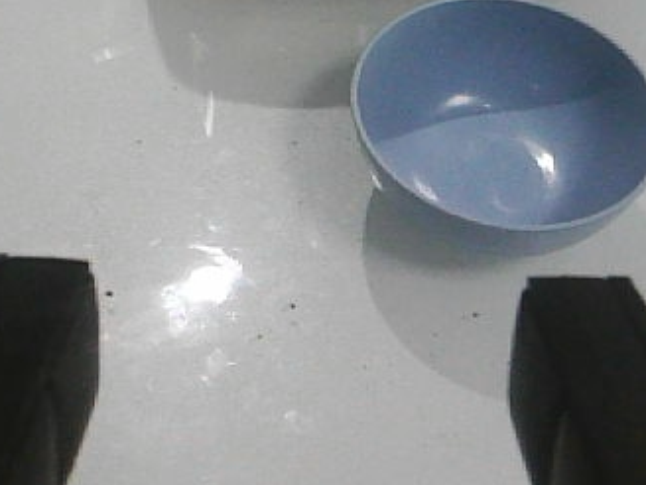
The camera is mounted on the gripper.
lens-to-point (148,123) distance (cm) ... 47.1
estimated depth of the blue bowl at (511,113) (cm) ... 47.0
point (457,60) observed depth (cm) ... 46.2
